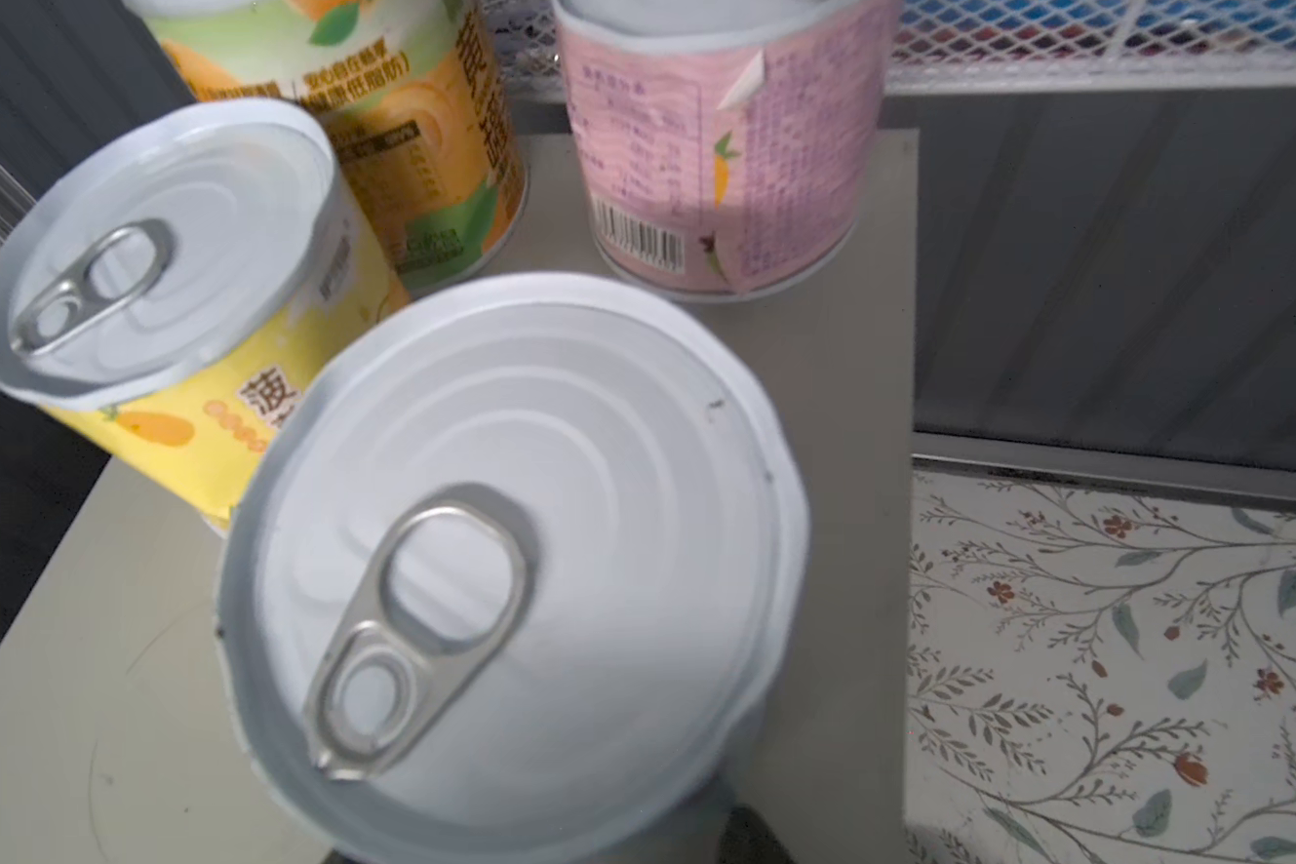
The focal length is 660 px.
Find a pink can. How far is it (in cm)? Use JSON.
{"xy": [726, 11], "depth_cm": 12.3}
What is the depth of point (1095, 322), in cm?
40.9
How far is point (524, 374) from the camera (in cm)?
10.0
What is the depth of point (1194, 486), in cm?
46.1
